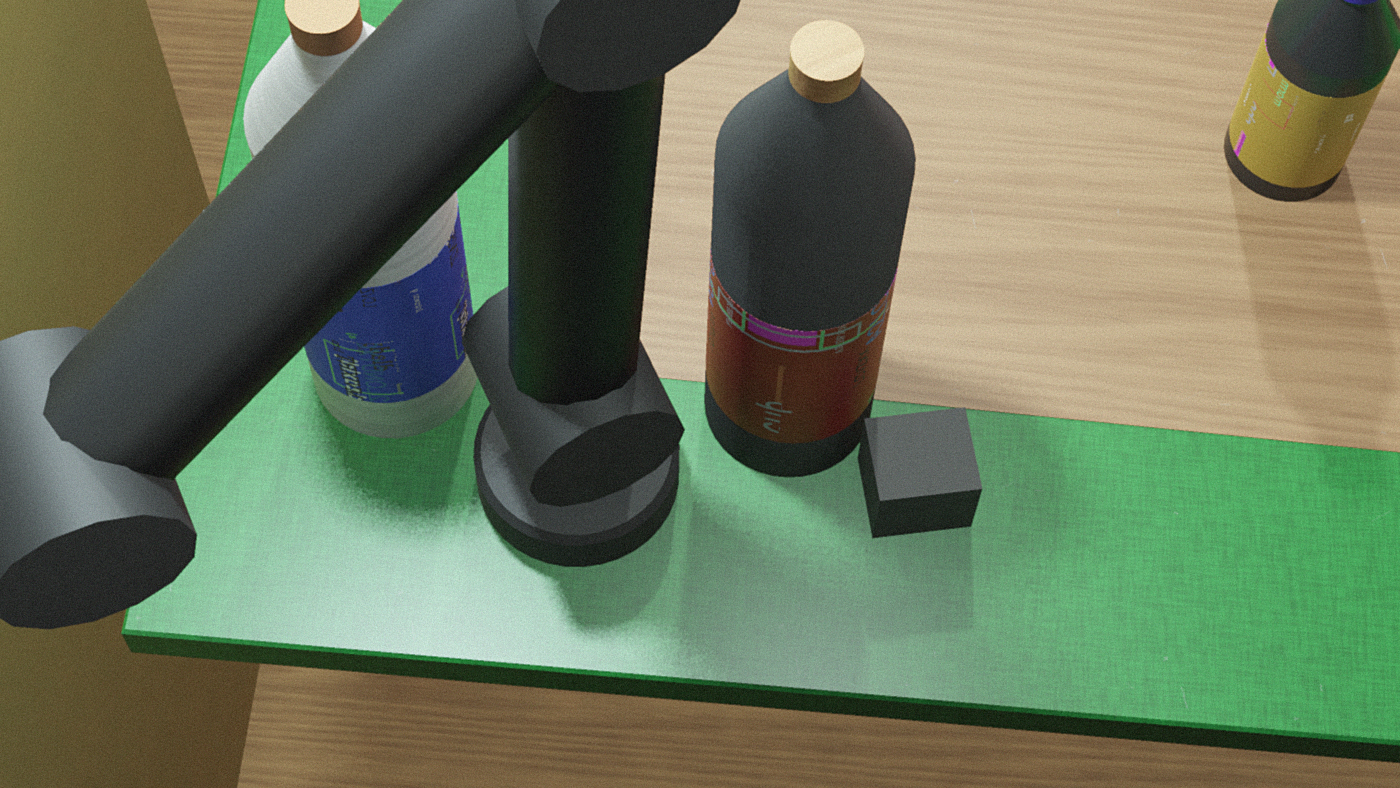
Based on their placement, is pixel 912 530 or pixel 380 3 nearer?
pixel 912 530

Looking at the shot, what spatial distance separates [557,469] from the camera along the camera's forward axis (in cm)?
107.6

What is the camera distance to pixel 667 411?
3.532 ft

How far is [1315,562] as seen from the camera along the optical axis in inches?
46.60

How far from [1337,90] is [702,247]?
342 mm

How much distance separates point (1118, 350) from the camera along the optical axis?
4.062 ft

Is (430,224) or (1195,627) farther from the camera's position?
(1195,627)

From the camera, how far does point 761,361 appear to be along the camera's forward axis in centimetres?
109.7

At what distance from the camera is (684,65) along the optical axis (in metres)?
1.319

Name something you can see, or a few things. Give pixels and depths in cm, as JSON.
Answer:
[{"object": "bottle", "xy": [804, 257], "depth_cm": 100.5}]

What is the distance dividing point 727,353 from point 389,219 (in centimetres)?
31.6

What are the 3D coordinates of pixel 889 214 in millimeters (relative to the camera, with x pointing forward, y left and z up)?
(1000, -82, 77)

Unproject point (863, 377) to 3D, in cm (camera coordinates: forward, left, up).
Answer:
(113.2, -8.0, 0.8)

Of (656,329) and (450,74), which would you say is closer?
(450,74)

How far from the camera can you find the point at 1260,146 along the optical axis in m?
1.253

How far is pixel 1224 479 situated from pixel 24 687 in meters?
0.737

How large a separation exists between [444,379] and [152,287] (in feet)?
1.109

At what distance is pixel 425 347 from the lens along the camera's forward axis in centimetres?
113.5
